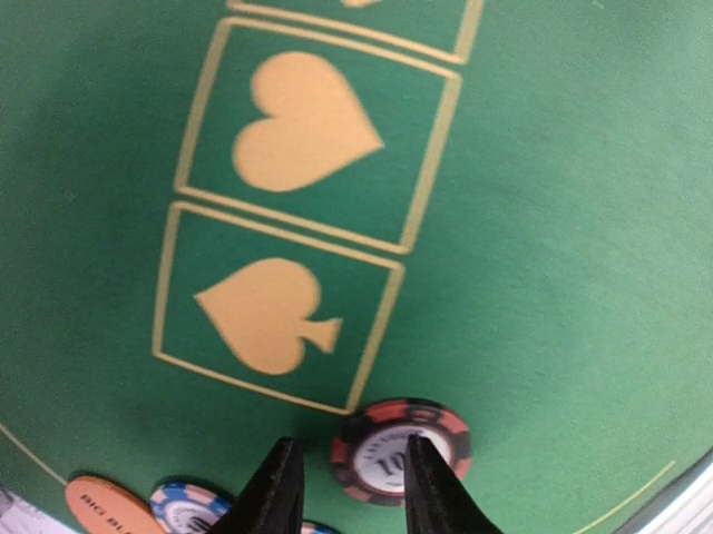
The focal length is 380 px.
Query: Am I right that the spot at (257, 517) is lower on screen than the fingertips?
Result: Yes
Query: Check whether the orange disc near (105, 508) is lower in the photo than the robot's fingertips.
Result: Yes
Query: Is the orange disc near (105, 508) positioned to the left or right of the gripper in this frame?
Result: Left
